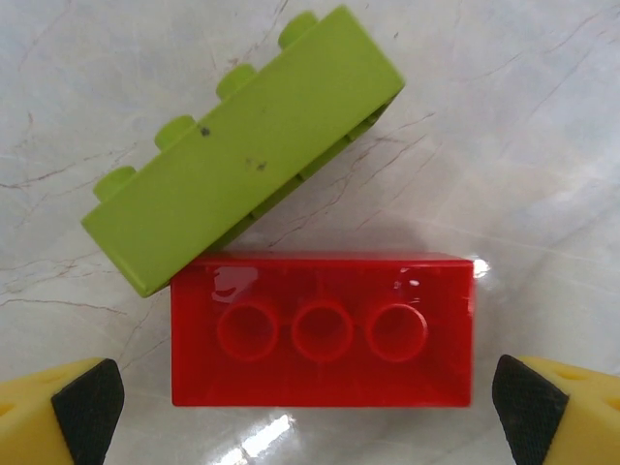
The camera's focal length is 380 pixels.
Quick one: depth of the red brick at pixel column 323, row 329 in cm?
Approx. 8.2 cm.
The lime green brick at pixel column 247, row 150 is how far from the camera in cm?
Approx. 6.9 cm.
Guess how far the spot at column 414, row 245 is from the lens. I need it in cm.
Approx. 10.2 cm.
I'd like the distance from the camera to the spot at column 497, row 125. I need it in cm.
Approx. 10.0 cm.
